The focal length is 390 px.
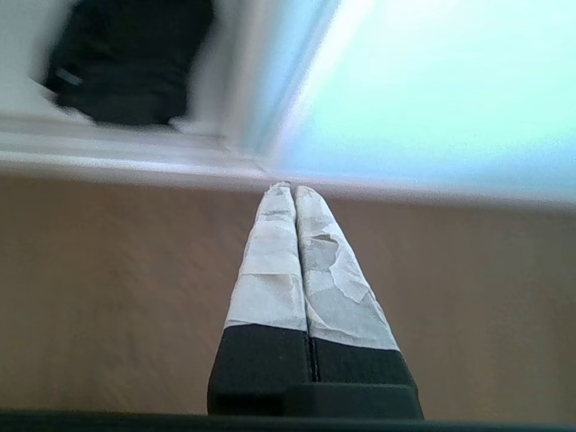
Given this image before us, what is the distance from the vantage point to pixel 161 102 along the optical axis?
733 millimetres

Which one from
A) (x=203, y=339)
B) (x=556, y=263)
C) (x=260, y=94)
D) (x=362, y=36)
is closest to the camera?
(x=362, y=36)

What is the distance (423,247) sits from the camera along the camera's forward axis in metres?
1.03

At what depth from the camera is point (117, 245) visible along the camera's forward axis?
0.83 metres

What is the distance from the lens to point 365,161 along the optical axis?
0.83m

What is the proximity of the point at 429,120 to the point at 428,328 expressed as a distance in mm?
536

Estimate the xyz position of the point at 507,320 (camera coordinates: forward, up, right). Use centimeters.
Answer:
(104.0, -26.9, 56.6)

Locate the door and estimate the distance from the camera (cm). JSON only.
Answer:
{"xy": [470, 89], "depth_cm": 61.3}

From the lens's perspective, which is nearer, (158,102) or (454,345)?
(158,102)

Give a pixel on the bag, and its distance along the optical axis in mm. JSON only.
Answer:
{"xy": [127, 60], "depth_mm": 702}

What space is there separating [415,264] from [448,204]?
0.656 ft

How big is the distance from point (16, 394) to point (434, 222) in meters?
1.03

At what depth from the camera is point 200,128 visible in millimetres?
858

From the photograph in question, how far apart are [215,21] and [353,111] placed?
41.0 centimetres

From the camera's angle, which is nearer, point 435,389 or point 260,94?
point 260,94

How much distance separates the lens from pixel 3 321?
731mm

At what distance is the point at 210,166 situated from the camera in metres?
0.85

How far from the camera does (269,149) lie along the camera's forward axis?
2.521ft

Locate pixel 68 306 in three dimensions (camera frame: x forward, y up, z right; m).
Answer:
(0.770, -0.189, -0.461)
